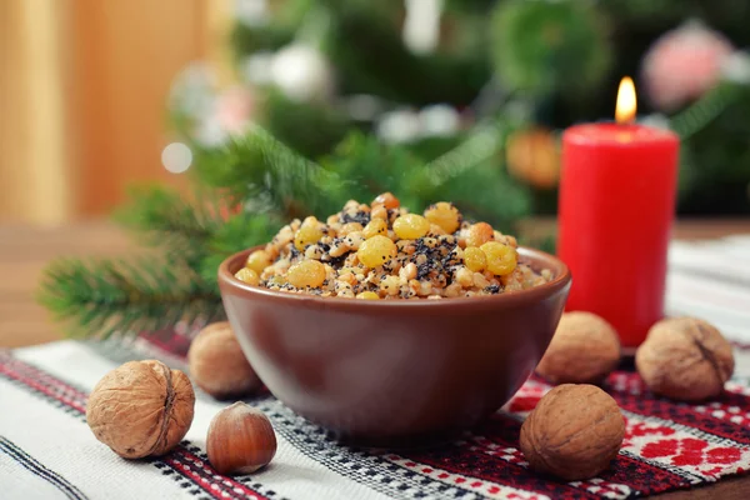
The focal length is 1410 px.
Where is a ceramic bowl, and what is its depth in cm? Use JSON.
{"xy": [394, 353], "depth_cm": 50.8}
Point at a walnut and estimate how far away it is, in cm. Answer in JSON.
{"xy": [141, 409], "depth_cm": 52.3}
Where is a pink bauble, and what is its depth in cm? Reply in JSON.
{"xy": [684, 64], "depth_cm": 107.3}
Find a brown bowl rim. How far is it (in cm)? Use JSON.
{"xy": [388, 305], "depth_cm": 50.1}
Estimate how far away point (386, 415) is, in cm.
52.1
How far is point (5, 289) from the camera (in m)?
0.809
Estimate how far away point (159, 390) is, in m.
0.529
